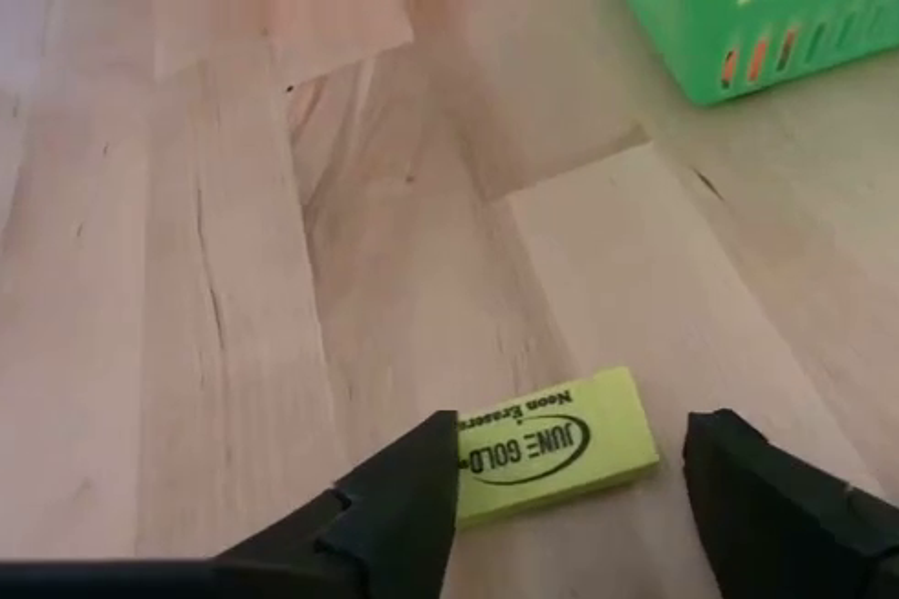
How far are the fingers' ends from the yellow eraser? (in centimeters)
Something like 0.7 centimetres.
